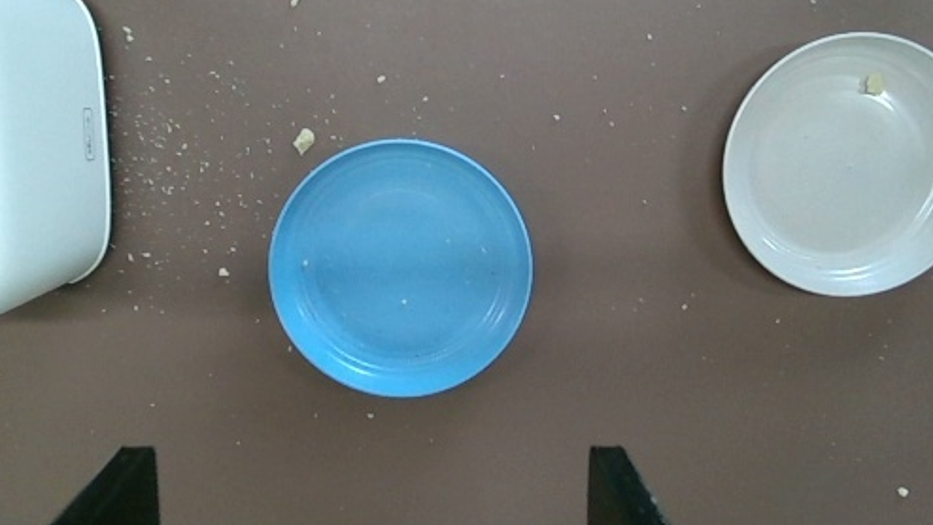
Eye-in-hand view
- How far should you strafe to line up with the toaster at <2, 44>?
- Left: 23.3 cm
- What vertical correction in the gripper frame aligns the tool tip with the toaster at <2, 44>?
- Up: 12.1 cm
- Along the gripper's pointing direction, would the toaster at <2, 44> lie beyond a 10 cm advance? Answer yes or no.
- Yes
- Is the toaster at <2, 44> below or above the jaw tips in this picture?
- Above
